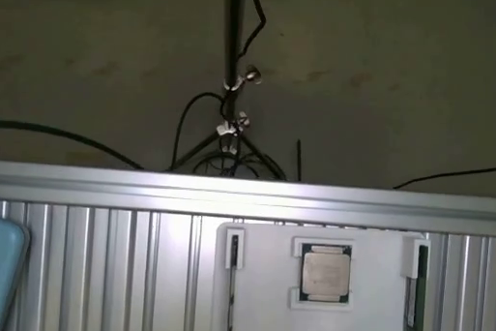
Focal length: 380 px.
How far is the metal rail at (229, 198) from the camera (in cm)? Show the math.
Actual size: about 3.4 cm
Edge pixels: (228, 215), (231, 179)
Size in the image = sqrt((231 - 228)^2 + (215 - 179)^2) = 36 px
Distance = focal length * actual size / size in the image = 380 * 3.4 / 36 = 35.9 cm
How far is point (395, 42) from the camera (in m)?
1.244
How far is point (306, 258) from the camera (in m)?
0.343
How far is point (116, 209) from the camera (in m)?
0.362
